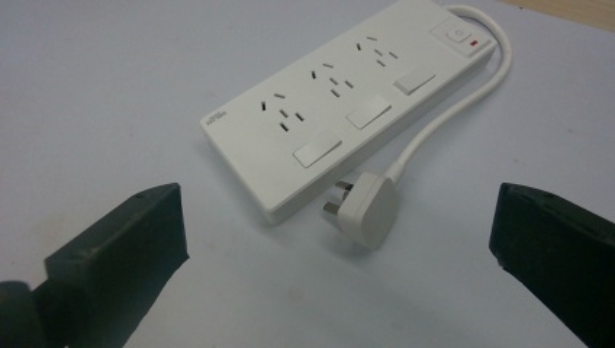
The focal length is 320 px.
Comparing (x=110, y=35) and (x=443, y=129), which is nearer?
(x=443, y=129)

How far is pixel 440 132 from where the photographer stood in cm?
22.8

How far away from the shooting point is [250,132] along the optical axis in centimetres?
20.5

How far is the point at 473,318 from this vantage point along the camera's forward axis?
0.17 meters

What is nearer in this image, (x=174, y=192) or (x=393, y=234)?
(x=174, y=192)

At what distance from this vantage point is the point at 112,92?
0.858 ft

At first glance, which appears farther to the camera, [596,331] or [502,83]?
[502,83]

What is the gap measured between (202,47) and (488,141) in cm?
24.7

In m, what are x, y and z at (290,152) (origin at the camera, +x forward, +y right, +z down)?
(0.196, -0.010, -0.013)

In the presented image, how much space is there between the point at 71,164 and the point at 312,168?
181mm

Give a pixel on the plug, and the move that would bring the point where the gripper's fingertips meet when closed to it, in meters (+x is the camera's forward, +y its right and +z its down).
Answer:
(370, 209), offset (0.056, 0.025, 0.010)

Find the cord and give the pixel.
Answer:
(446, 112)

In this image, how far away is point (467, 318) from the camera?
172 millimetres

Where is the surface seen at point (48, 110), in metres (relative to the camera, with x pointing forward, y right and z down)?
(0.255, -0.210, -0.052)

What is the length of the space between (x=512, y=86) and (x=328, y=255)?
0.642 feet

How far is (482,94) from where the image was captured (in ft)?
0.74

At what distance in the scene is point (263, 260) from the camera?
7.54 inches

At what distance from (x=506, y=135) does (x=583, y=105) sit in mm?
67

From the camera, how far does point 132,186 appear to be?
21.9 centimetres
